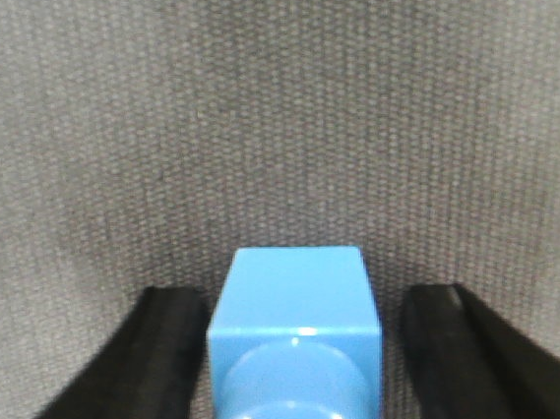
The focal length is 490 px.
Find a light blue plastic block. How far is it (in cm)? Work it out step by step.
Location: (294, 332)
Edge pixels: (209, 344), (381, 344)
Span in pixels = 381 - 209 = 172 px
True span ≈ 3.0 cm
Depth = focal length × true span / span in pixels = 490 × 3.0 / 172 = 8.5 cm
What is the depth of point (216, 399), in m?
0.087
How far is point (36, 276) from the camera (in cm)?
12.6
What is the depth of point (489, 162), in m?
0.115
